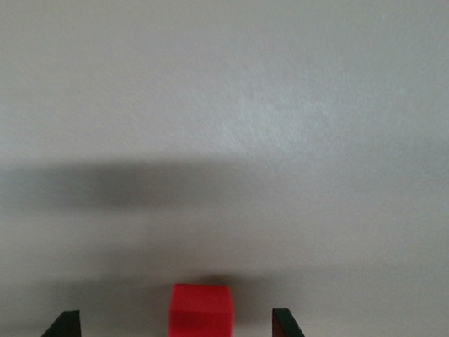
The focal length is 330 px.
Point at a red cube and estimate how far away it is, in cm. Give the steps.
Location: (200, 324)
Edge pixels: (167, 326), (232, 328)
Apparent span = √((232 − 167)² + (328 − 326)²) = 65 px
Real span ≈ 3.5 cm
Distance = focal length × real span ÷ apparent span = 330 × 3.5 ÷ 65 = 17.8 cm
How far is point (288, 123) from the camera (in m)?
0.19
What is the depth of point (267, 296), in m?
0.21
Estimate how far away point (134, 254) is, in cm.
20.3
